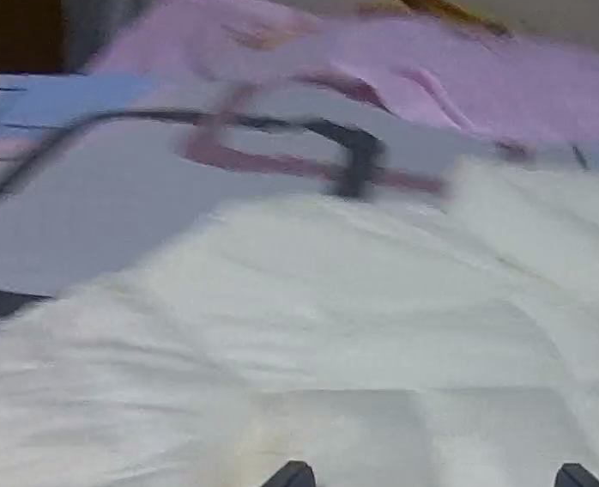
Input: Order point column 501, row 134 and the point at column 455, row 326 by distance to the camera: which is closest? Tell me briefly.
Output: the point at column 455, row 326
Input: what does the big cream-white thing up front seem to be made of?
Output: soft, padded-looking fabric
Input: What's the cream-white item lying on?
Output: It's lying on the grey patterned sheet.
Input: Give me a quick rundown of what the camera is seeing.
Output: A blurry close view of what looks like a bed, with a puffy cream-white item filling the foreground. Behind it is a grey patterned sheet with dark and dull red bands, and a pink cloth lies toward the back. Two dark gripper tips show at the bottom edge.
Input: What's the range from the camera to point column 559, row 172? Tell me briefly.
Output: It's about 37.7 cm away.
